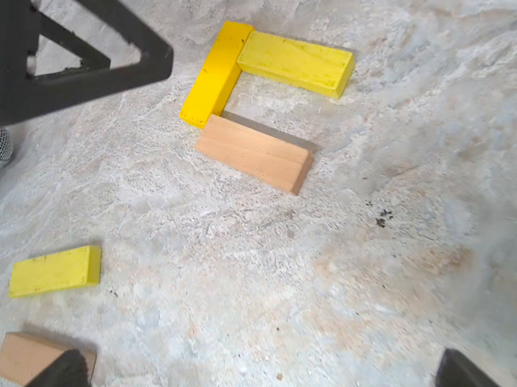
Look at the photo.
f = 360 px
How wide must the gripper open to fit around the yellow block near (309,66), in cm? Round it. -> 3 centimeters
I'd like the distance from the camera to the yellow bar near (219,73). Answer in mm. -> 301 millimeters
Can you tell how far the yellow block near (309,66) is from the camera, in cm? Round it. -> 27 centimeters
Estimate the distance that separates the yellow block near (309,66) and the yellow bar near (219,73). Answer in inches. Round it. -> 3 inches
